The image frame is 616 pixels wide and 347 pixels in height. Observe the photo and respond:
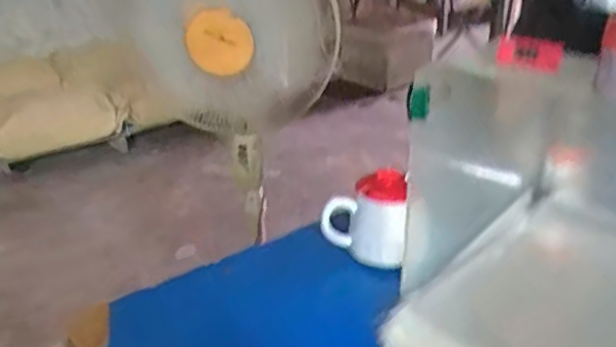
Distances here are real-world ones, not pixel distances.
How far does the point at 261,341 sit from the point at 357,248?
18.6cm

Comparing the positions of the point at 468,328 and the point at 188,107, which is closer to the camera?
the point at 468,328

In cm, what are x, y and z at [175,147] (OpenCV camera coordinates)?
(-53.8, -10.6, 262.6)

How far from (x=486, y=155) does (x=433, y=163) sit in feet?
0.380

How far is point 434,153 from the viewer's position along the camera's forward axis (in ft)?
2.200

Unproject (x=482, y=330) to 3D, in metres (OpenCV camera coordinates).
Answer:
(0.208, 0.186, 0.765)

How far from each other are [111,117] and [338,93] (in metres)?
0.972

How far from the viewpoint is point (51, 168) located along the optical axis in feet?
9.027

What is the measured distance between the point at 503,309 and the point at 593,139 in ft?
0.827

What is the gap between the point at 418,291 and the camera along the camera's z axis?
0.700 metres

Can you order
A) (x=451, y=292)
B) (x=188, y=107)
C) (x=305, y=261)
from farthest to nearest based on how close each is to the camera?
(x=188, y=107) > (x=305, y=261) > (x=451, y=292)

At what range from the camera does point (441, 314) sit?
0.711 meters

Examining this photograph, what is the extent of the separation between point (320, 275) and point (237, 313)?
117 millimetres

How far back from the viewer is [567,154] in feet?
2.694

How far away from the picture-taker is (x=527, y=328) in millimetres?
878

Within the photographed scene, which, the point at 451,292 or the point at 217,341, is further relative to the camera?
the point at 217,341

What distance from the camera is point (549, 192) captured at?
0.842 meters

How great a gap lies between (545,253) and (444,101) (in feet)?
1.122

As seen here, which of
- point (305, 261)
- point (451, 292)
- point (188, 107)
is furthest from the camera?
point (188, 107)

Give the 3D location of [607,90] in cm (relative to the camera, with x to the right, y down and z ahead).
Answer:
(22.7, -6.3, 49.0)

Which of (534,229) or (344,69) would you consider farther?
(344,69)

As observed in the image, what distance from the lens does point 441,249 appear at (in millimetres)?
726

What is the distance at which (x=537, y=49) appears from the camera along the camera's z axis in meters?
0.545
